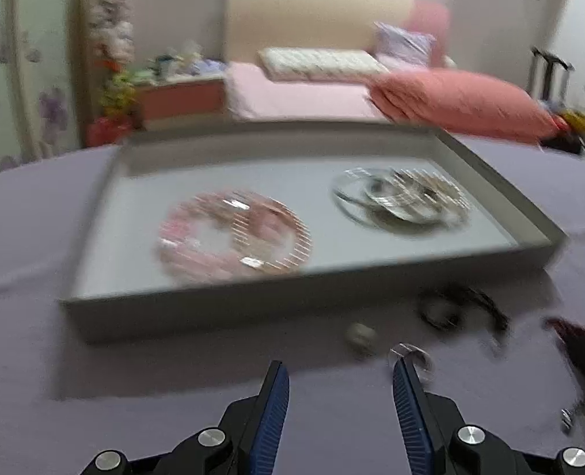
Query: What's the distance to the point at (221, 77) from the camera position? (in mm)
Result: ~1702 mm.
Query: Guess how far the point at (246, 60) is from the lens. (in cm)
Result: ~191.7 cm.
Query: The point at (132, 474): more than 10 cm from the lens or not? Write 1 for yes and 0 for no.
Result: 0
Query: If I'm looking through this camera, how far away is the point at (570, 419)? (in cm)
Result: ~12.7 cm.
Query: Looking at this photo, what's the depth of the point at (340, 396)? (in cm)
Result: ~14.7 cm.
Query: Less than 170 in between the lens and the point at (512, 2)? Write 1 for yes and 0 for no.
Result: 1
